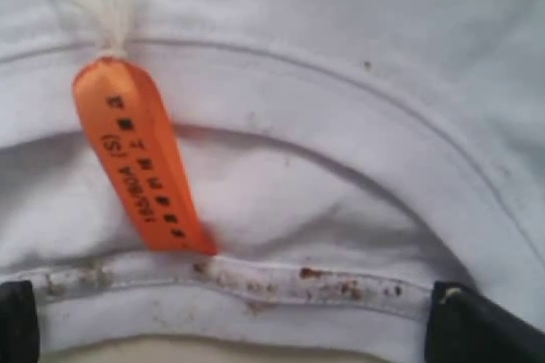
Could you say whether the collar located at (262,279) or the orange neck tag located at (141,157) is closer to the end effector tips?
the collar
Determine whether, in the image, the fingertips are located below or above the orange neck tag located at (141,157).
below
